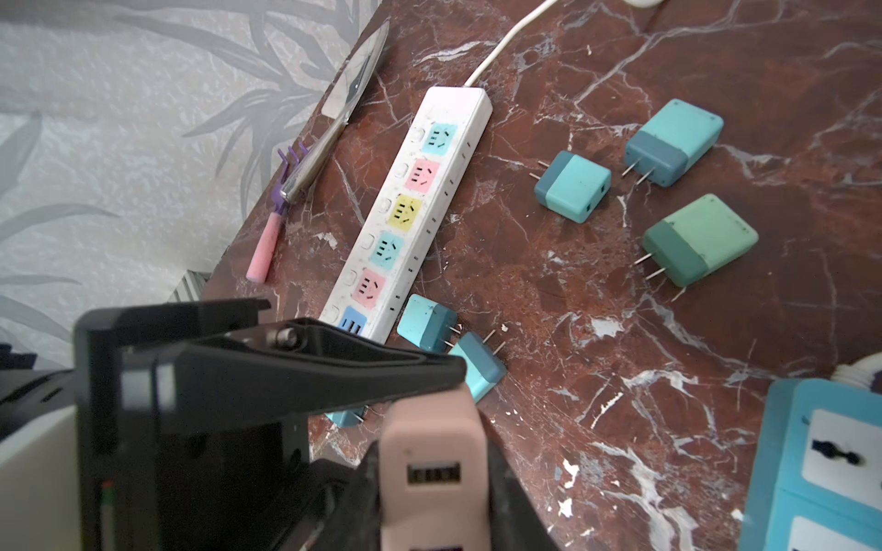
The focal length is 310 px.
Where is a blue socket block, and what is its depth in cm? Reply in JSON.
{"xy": [571, 190], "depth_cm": 25.3}
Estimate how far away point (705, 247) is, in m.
0.200
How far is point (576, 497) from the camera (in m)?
0.219
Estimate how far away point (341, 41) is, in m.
0.592
